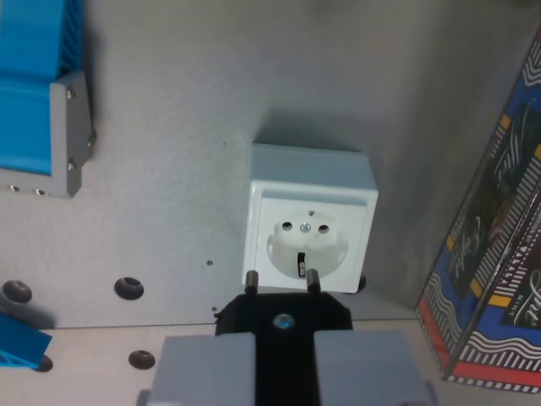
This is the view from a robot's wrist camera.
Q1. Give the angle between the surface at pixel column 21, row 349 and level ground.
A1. 89°.

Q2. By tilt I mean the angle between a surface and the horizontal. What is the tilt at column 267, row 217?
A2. 4°.

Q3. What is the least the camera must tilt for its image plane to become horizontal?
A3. 28°.

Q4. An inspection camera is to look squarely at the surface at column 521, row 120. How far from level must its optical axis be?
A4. 2°.

